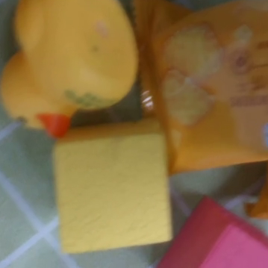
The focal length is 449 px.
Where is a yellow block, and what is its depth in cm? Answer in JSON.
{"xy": [112, 189], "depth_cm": 15.1}
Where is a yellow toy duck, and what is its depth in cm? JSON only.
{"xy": [71, 51], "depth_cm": 14.2}
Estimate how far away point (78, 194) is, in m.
0.151
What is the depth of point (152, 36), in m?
0.172
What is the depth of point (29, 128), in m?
0.184
